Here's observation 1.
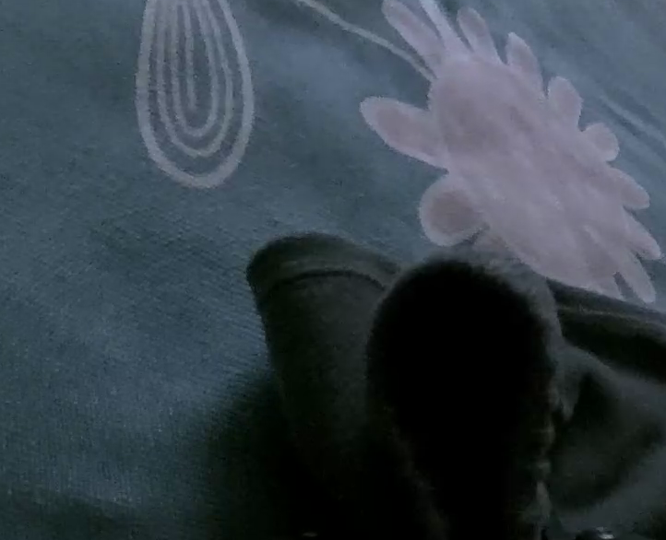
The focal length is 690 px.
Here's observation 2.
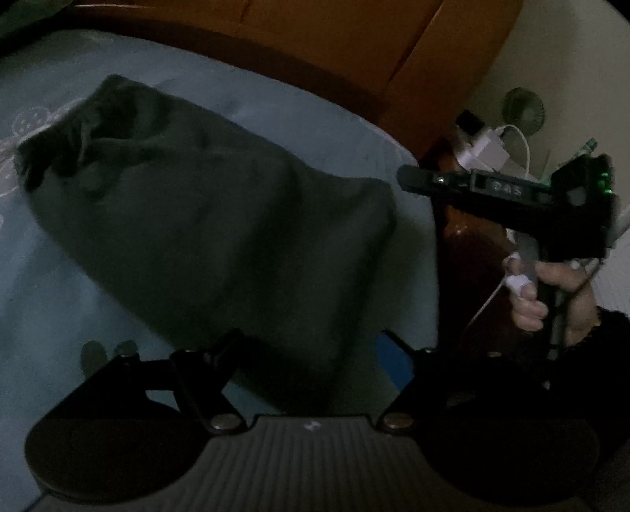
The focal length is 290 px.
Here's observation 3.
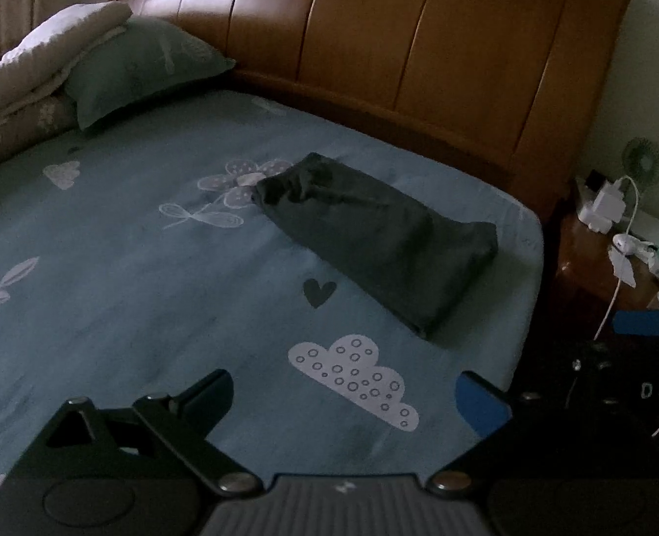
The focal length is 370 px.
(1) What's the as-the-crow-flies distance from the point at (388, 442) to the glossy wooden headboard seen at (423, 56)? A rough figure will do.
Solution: 68 cm
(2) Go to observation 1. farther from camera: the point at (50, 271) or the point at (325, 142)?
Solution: the point at (325, 142)
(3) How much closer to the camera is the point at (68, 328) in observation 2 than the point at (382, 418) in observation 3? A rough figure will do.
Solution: 17 cm
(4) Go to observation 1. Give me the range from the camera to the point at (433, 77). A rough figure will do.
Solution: 23 cm
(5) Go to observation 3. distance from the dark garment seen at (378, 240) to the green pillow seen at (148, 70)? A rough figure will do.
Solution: 71 cm
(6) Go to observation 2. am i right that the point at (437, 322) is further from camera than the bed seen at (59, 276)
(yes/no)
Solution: yes
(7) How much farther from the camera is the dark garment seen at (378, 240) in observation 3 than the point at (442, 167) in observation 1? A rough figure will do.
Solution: 22 cm
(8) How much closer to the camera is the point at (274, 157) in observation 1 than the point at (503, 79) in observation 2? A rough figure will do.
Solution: 23 cm
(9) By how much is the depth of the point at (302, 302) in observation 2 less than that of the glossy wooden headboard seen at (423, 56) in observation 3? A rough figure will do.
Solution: 44 cm
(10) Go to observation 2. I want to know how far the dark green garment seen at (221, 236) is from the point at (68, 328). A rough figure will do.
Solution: 11 cm
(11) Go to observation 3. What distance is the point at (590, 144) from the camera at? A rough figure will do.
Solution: 61 cm
